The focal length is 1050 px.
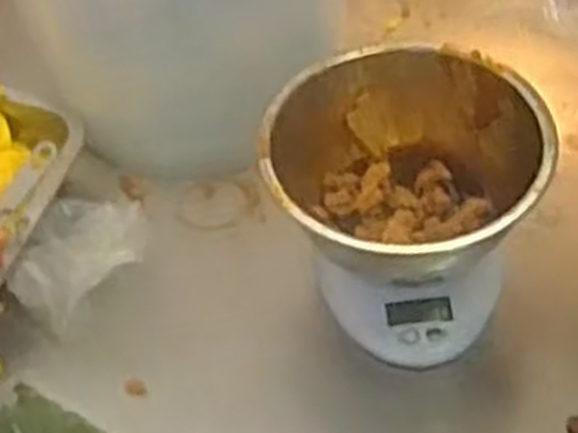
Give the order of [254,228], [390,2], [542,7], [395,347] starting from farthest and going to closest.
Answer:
1. [390,2]
2. [254,228]
3. [395,347]
4. [542,7]

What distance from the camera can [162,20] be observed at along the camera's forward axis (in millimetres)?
760

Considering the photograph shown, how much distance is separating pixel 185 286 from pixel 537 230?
236 millimetres

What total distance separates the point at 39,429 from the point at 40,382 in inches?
1.26

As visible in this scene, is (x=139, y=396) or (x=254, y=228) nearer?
(x=139, y=396)

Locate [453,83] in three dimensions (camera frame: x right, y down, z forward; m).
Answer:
(0.104, -0.083, 0.665)

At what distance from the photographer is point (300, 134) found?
0.664 meters

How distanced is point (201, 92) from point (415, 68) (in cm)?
18.3

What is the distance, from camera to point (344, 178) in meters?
0.673

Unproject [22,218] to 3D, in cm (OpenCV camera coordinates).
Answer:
(-16.6, 0.2, 66.7)

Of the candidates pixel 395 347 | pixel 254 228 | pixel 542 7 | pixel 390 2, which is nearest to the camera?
pixel 542 7

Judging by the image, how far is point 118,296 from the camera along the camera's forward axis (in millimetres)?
687

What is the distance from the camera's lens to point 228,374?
0.645 meters

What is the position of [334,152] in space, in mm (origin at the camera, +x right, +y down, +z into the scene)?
(30, -41, 679)

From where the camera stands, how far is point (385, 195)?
0.660m

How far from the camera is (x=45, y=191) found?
694 mm

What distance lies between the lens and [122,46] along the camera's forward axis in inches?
29.63

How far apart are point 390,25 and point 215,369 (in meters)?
0.335

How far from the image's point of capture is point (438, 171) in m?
0.665

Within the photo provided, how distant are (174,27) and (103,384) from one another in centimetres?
26.8

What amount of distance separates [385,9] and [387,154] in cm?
20.4

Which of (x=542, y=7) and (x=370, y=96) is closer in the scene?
(x=542, y=7)

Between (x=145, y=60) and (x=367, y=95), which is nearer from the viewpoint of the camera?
(x=367, y=95)
